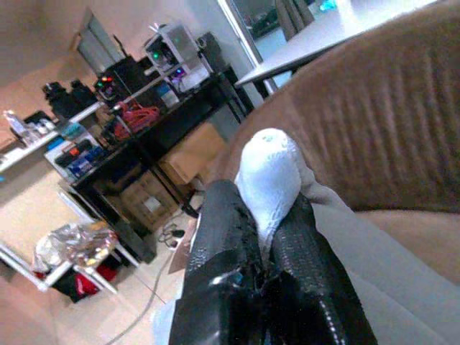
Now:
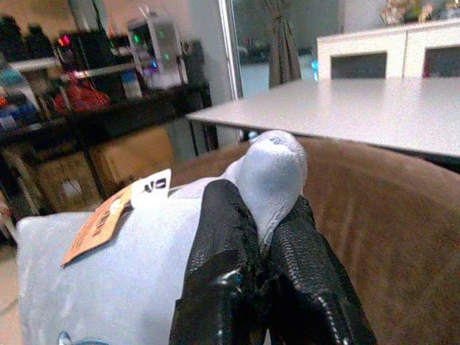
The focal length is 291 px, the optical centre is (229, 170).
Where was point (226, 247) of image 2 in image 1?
on the gripper
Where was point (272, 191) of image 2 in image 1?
moved
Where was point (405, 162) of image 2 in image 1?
out of view
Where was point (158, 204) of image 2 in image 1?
out of view
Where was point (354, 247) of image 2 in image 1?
[440, 88]
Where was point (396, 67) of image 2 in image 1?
out of view
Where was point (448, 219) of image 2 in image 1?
out of view
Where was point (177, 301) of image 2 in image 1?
on the gripper
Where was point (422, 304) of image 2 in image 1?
out of view
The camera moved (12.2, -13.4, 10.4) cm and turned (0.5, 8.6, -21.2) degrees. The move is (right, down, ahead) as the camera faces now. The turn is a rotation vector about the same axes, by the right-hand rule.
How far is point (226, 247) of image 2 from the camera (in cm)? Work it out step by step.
Same point in image 1: it moves with the camera, so can't triangulate
Depth by eye ≈ 6.0 cm
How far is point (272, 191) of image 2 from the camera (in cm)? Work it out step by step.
Same point in image 1: it moved, so can't triangulate
Depth by eye ≈ 7.0 cm
